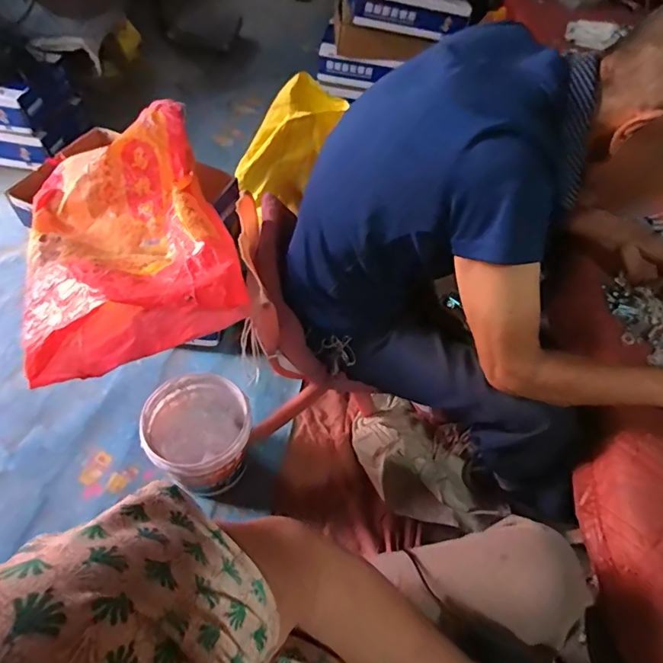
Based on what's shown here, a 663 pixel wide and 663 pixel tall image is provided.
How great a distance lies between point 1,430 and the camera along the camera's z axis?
1.05m

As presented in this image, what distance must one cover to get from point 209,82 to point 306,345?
5.928ft

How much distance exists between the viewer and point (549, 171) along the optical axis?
476 millimetres

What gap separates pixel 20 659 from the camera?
0.539 feet

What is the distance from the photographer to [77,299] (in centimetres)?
69.2

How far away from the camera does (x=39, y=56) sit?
1544mm

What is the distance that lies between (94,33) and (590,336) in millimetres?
1935

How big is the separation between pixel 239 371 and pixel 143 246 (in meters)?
0.46

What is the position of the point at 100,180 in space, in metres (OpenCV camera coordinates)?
(-0.485, -0.317, 0.969)

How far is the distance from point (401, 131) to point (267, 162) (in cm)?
83.8

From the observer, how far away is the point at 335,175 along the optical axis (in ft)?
2.26

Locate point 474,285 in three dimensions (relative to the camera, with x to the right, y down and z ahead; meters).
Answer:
(0.180, -0.058, 0.581)

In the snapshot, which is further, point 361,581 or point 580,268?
point 580,268

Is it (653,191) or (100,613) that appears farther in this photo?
(653,191)

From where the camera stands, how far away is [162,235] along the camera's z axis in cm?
91.6

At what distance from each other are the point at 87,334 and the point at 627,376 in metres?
0.87

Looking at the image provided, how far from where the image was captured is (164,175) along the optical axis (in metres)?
0.99

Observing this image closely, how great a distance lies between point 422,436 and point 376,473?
193 mm

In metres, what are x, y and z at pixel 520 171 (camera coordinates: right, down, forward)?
(0.193, -0.163, 0.470)

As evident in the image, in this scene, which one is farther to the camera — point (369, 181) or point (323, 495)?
point (323, 495)

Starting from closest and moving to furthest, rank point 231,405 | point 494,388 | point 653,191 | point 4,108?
point 653,191 < point 494,388 < point 231,405 < point 4,108

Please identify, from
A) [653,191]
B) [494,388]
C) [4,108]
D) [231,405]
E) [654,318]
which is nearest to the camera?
[653,191]

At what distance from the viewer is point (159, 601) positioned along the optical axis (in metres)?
0.21
